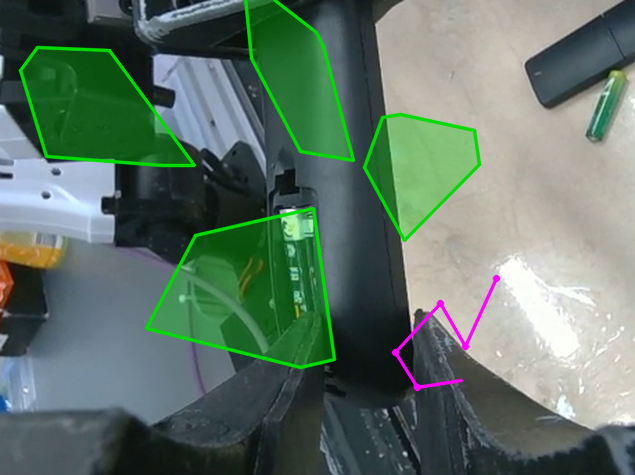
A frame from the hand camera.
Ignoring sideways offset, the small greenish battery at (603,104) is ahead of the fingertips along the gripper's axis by 20.3 centimetres.
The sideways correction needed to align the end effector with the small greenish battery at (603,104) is 14.1 centimetres to the right.
